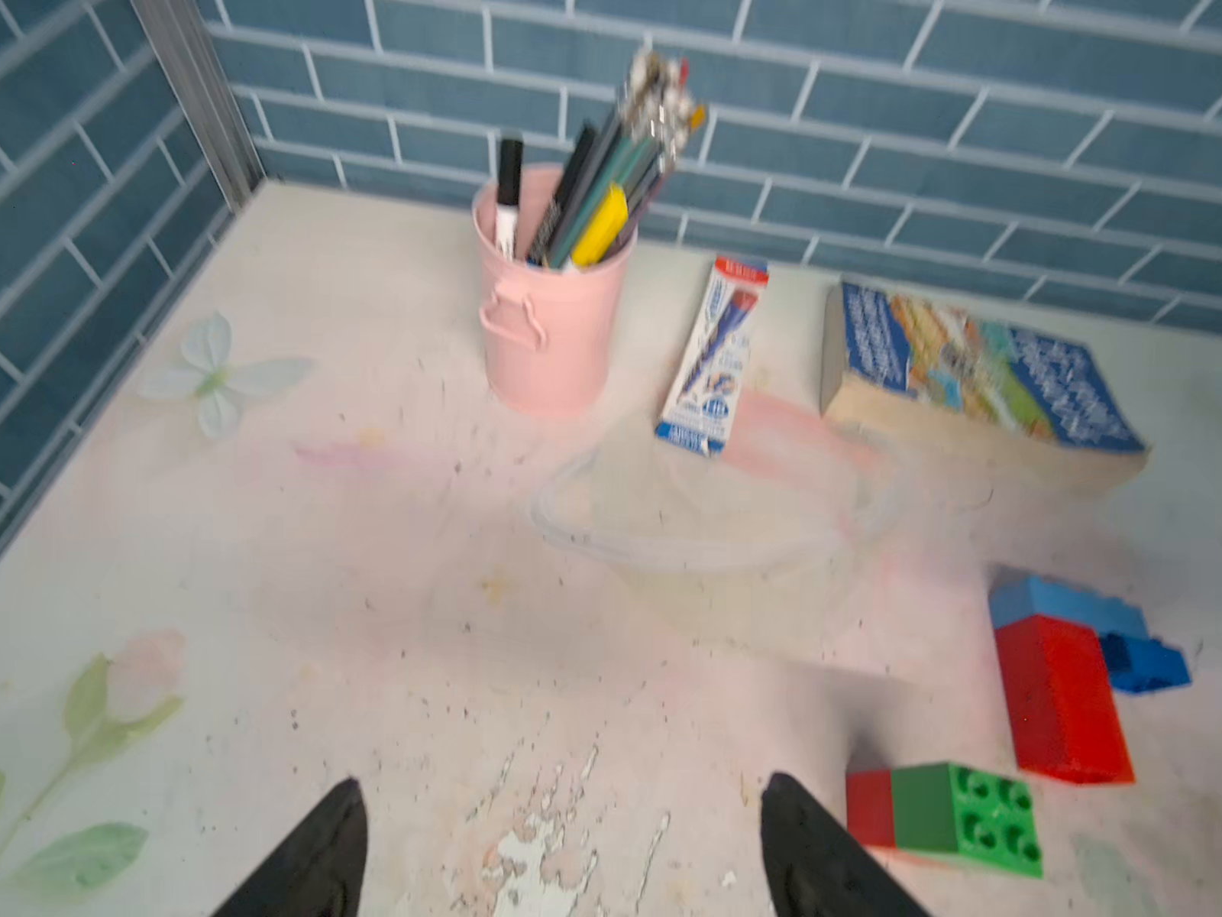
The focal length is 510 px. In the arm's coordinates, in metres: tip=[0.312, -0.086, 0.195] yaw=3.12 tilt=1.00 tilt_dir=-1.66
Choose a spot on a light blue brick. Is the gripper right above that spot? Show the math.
Light blue brick: pixel (1030, 597)
Where the gripper would land: (524, 802)
Error right in the image ≈ 0.290 m
Error up in the image ≈ 0.095 m
Image right, in the arm's axes = (cos(yaw), sin(yaw)) = (cos(3.12), sin(3.12)) = (-1.000, 0.022)
Image up, in the arm's axes = (-sin(yaw), cos(yaw)) = (-0.022, -1.000)
Move = error right × image right + error up × image up = 0.290 × (-1.000, 0.022) + 0.095 × (-0.022, -1.000) = (-0.292, -0.089) m
Target = tip + move = (0.312, -0.086) + (-0.292, -0.089) = (0.020, -0.175) m
Distance to move = √((-0.292)² + (-0.089)²) = 0.305 m
Lined up (within 0.02 m)? 0.305 ≥ 0.02, so no
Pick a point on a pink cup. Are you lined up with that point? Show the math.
Pink cup: pixel (546, 313)
Where the gripper would land: (524, 802)
Error right in the image ≈ 0.001 m
Error up in the image ≈ 0.233 m
Image right, in the arm's axes = (cos(yaw), sin(yaw)) = (cos(3.12), sin(3.12)) = (-1.000, 0.022)
Image up, in the arm's axes = (-sin(yaw), cos(yaw)) = (-0.022, -1.000)
Move = error right × image right + error up × image up = 0.001 × (-1.000, 0.022) + 0.233 × (-0.022, -1.000) = (-0.006, -0.233) m
Target = tip + move = (0.312, -0.086) + (-0.006, -0.233) = (0.306, -0.319) m
Distance to move = √((-0.006)² + (-0.233)²) = 0.233 m
Lined up (within 0.02 m)? 0.233 ≥ 0.02, so no
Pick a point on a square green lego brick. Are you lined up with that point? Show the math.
Square green lego brick: pixel (964, 813)
Where the gripper would land: (524, 802)
Error right in the image ≈ 0.171 m
Error up in the image ≈ -0.005 m
Image right, in the arm's axes = (cos(yaw), sin(yaw)) = (cos(3.12), sin(3.12)) = (-1.000, 0.022)
Image up, in the arm's axes = (-sin(yaw), cos(yaw)) = (-0.022, -1.000)
Move = error right × image right + error up × image up = 0.171 × (-1.000, 0.022) + (-0.005) × (-0.022, -1.000) = (-0.171, 0.009) m
Target = tip + move = (0.312, -0.086) + (-0.171, 0.009) = (0.141, -0.077) m
Distance to move = √((-0.171)² + 0.009²) = 0.171 m
Lined up (within 0.02 m)? 0.171 ≥ 0.02, so no
